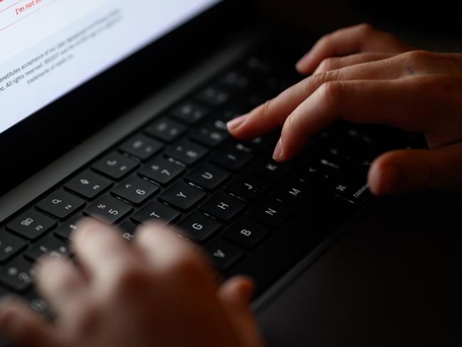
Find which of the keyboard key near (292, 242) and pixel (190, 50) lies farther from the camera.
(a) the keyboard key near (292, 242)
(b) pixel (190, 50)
b
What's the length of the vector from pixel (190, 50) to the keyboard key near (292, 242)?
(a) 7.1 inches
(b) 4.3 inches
a
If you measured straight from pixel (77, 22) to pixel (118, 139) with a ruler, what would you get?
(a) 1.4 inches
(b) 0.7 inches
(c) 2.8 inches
c
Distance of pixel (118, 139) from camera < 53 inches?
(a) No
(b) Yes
b
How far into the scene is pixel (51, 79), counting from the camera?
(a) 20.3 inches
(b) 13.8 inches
a
